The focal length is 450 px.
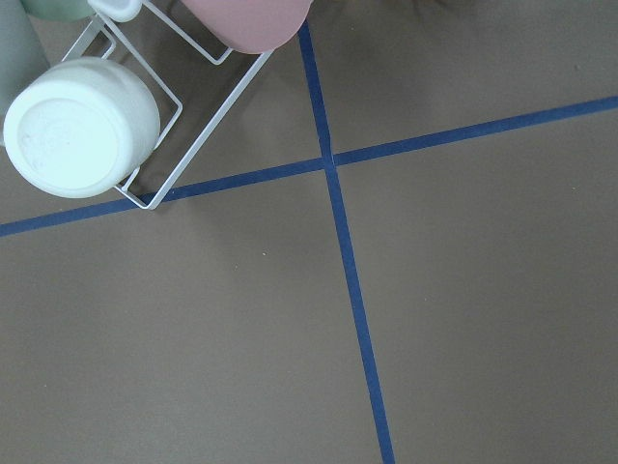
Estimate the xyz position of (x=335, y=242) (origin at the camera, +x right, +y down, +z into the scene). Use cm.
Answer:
(2.1, 0.6, 36.9)

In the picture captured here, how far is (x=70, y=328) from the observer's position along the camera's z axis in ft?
1.258

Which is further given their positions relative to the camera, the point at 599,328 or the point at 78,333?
the point at 78,333

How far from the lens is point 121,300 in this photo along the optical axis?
1.248 ft

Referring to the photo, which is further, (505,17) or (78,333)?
(78,333)

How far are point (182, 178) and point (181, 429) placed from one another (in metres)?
0.213

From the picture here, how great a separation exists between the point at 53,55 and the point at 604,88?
45.0cm

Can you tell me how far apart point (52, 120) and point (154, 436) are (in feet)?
0.932

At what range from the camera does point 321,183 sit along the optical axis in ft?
1.208

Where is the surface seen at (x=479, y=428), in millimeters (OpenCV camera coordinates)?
(139, 159, 367)

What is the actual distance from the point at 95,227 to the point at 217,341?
0.464ft

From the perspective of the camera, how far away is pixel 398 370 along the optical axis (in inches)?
14.55

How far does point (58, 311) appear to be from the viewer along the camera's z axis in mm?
384

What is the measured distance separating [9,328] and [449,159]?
1.308ft

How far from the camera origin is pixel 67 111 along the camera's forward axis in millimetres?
211

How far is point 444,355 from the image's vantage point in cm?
36.7

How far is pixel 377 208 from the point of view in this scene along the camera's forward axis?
0.366 m

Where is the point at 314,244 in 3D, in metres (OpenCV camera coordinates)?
(0.004, 0.008, 0.370)

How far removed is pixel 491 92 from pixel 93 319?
1.244 ft

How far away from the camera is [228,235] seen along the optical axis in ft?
1.226
